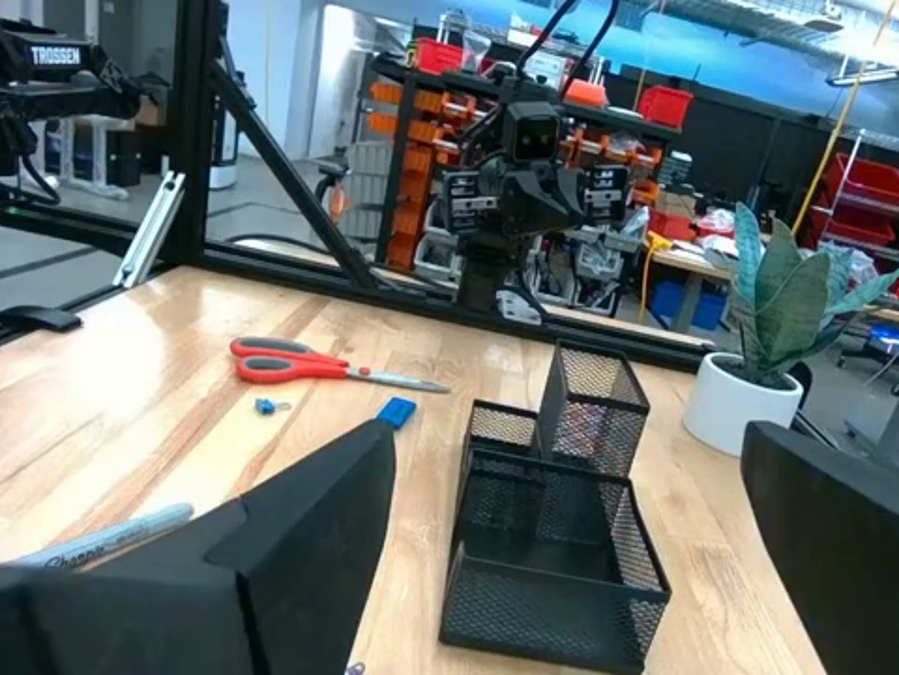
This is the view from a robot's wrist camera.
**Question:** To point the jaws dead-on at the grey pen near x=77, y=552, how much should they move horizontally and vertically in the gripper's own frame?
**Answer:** left by 20.8 centimetres; down by 13.2 centimetres

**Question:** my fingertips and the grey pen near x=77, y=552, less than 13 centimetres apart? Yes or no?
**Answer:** no

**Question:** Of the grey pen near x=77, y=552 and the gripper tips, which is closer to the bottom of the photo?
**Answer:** the grey pen near x=77, y=552

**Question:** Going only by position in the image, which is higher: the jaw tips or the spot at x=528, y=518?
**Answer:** the jaw tips

